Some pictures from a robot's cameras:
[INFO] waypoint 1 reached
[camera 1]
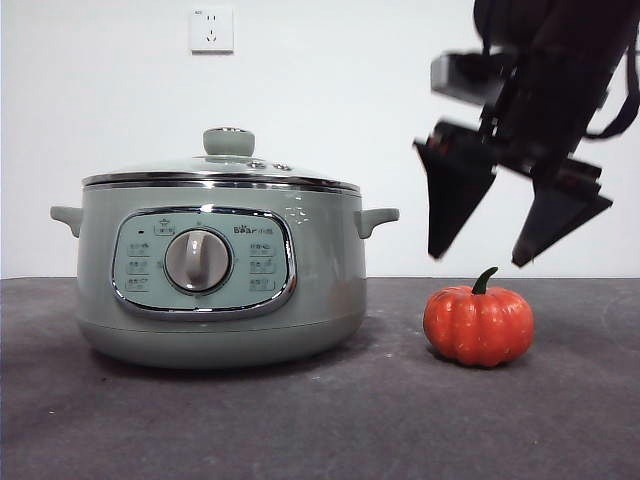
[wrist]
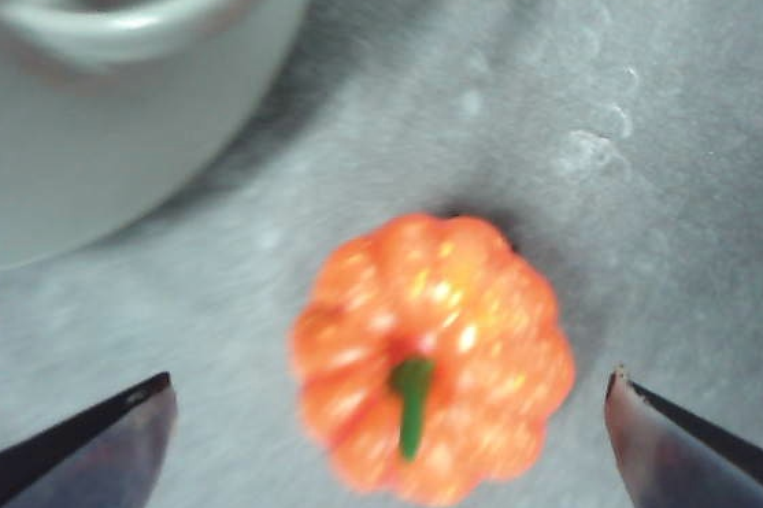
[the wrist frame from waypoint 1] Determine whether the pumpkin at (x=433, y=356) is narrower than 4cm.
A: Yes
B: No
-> B
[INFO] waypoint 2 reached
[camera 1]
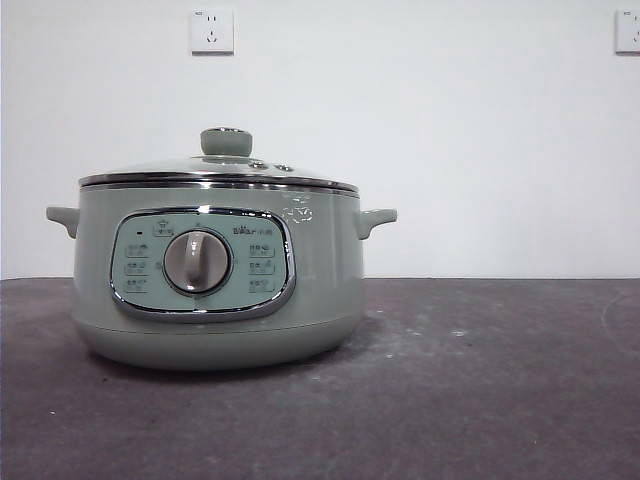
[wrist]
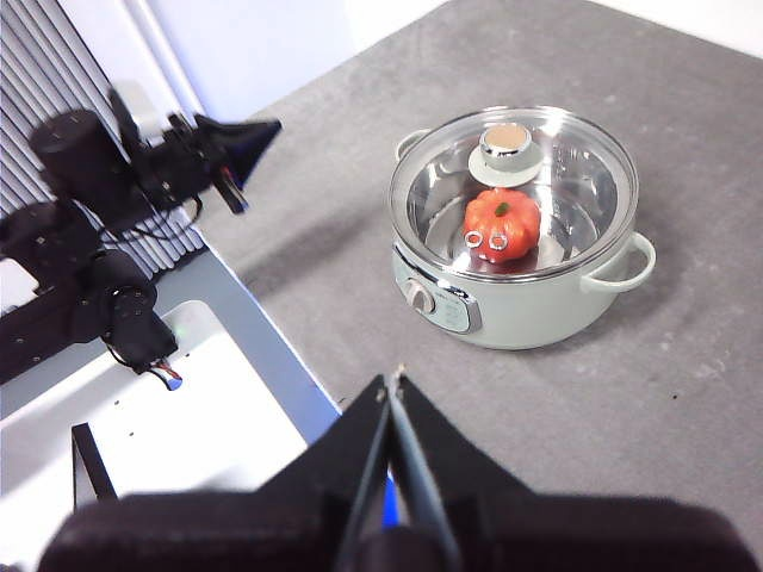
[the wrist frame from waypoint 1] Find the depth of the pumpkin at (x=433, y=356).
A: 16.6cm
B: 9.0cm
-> A
